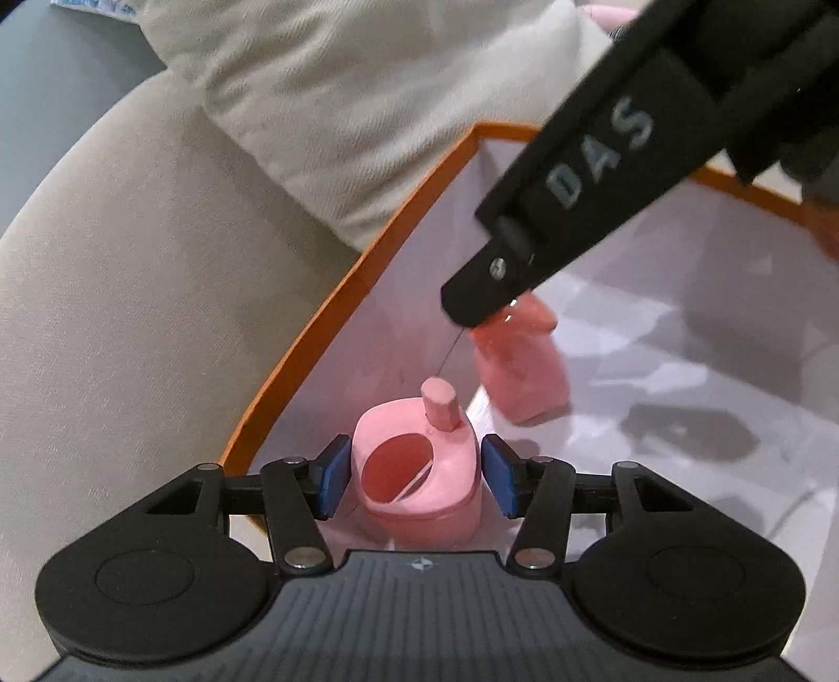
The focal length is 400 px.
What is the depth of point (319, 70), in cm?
18.9
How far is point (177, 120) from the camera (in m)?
0.218
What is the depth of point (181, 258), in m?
0.235
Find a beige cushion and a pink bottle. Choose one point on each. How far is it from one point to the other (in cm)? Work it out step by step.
Beige cushion: at (345, 98), depth ≈ 20.4 cm
Pink bottle: at (415, 448), depth ≈ 13.9 cm
Gap across the image ≈ 19.3 cm
Depth gap = 20.4 − 13.9 = 6.5 cm
Total distance = √(gap across the image² + depth gap²) = √(19.3² + 6.5²) = 20.4 cm
